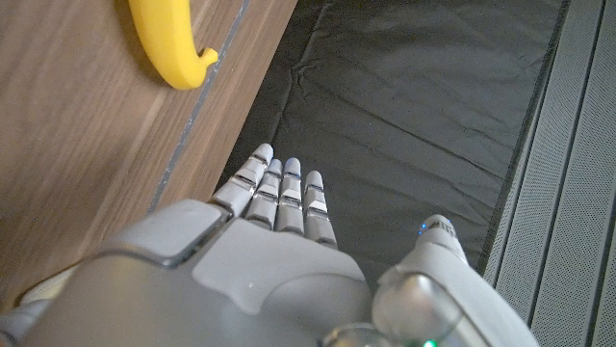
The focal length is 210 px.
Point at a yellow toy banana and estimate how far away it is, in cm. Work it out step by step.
Pixel: (161, 15)
Edges: (147, 52), (191, 28)
Apparent size = √((191 − 147)² + (52 − 28)²) = 50 px
Real size ≈ 3.7 cm
Depth = focal length × real size ÷ apparent size = 210 × 3.7 ÷ 50 = 15.5 cm
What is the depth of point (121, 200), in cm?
22.2
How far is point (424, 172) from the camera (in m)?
0.663
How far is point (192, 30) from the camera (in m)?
0.224
